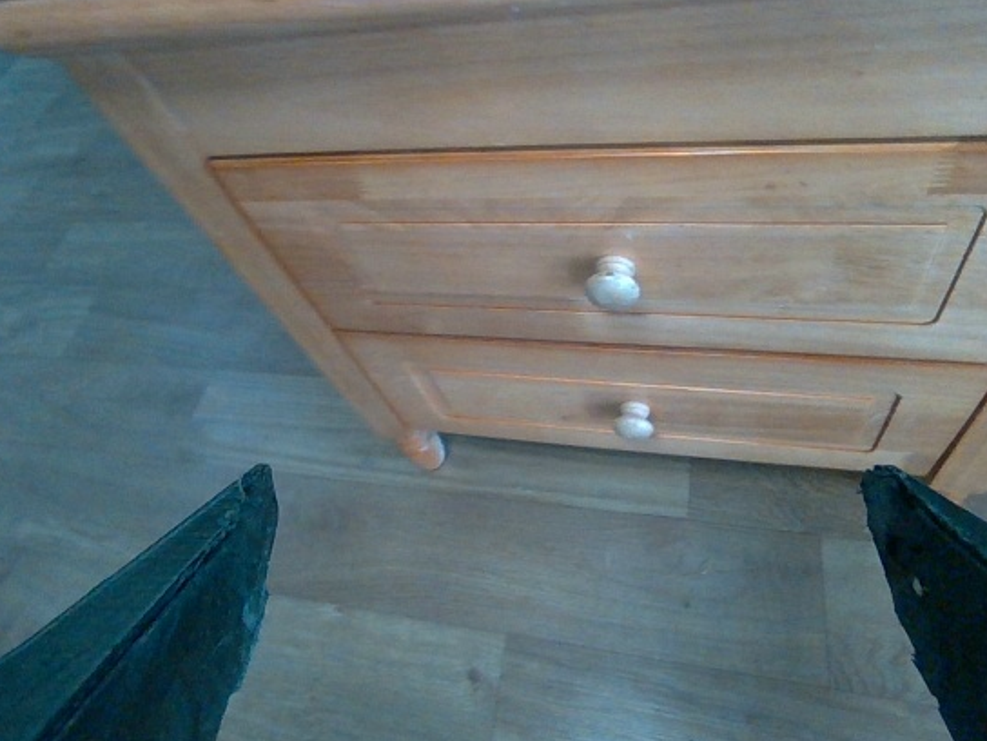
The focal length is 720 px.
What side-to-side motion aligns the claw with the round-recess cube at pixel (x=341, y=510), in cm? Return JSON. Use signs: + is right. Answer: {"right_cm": null}
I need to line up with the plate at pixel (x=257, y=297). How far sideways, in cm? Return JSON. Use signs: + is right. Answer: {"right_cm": null}
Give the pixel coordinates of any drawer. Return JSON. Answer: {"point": [463, 258]}
